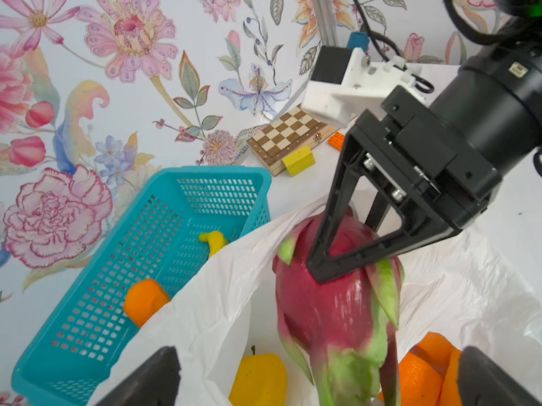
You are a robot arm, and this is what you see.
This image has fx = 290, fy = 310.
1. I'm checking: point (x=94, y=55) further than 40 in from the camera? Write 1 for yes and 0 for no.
0
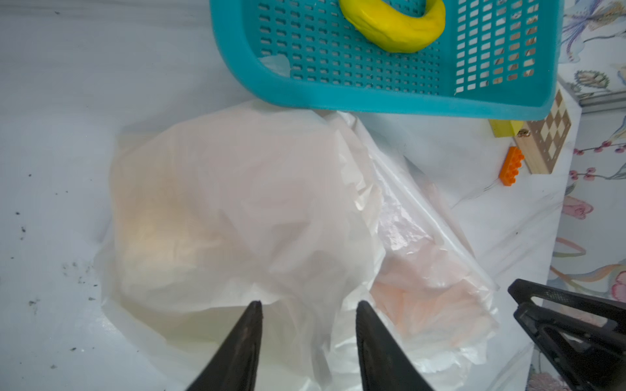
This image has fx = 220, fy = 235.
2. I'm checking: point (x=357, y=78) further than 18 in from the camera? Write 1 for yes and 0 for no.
0
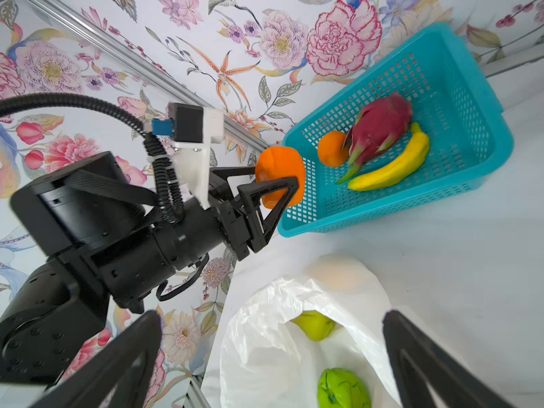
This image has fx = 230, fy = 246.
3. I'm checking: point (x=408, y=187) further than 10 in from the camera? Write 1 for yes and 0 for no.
1
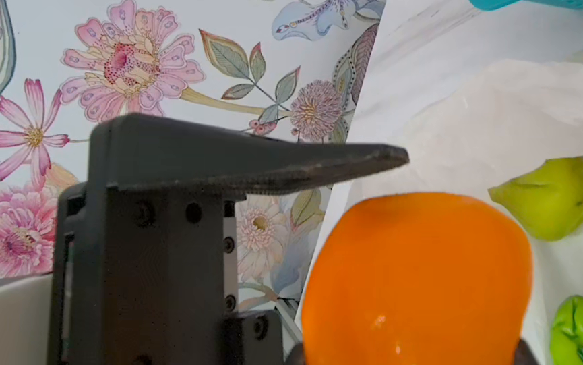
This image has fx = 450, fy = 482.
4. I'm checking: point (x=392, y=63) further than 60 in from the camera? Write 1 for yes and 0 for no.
0
